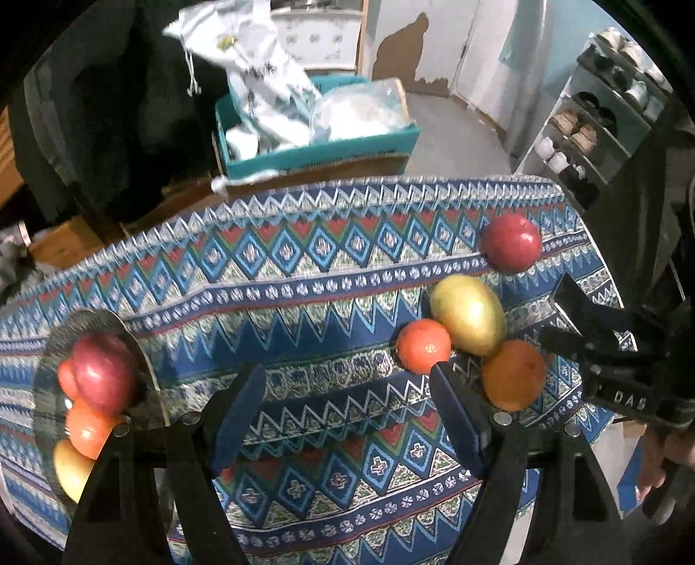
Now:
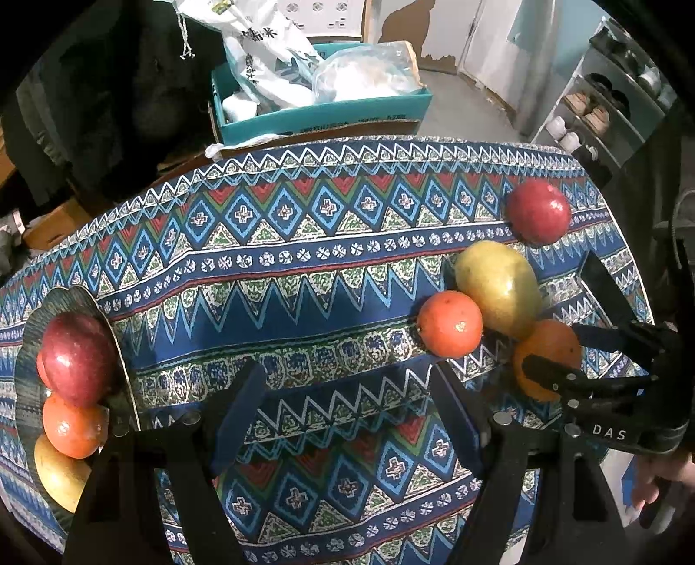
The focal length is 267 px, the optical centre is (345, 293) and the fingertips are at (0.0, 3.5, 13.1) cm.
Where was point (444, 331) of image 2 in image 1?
[419, 353]
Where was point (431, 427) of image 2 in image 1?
[409, 432]
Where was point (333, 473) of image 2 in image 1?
[327, 468]
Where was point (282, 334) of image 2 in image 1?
[285, 355]
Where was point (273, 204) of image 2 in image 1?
[276, 245]
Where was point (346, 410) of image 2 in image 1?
[337, 417]
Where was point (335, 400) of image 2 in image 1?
[328, 408]
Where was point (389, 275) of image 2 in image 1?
[374, 306]
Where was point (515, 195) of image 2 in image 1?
[490, 228]
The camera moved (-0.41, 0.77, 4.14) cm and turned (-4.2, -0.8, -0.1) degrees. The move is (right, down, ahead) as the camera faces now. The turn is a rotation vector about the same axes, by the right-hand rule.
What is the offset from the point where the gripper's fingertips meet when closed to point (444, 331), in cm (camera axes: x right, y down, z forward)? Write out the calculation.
In image 1: (419, 353)
Lens distortion: too large to triangulate
Depth ≈ 16.0 cm
Right of the camera ≈ 6.3 cm
Down from the camera ≈ 2.5 cm
Offset = (right, down, depth) - fingertips = (6.3, 2.5, 16.0) - (0.0, 3.5, 13.1) = (6.3, -1.0, 2.9) cm
Between the fingers? no
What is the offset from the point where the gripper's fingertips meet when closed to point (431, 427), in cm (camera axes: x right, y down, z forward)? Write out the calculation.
In image 1: (409, 432)
Lens distortion: too large to triangulate
Depth ≈ 16.6 cm
Right of the camera ≈ 6.1 cm
Down from the camera ≈ 9.6 cm
Offset = (right, down, depth) - fingertips = (6.1, 9.6, 16.6) - (0.0, 3.5, 13.1) = (6.1, 6.1, 3.5) cm
Between the fingers? no
